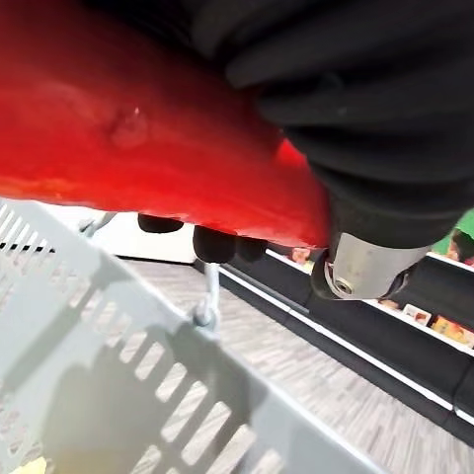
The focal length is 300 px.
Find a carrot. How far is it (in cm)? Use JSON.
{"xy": [69, 110], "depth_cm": 6.4}
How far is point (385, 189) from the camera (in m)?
0.064
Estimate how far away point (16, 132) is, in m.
0.064
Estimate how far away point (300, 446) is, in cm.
11.7
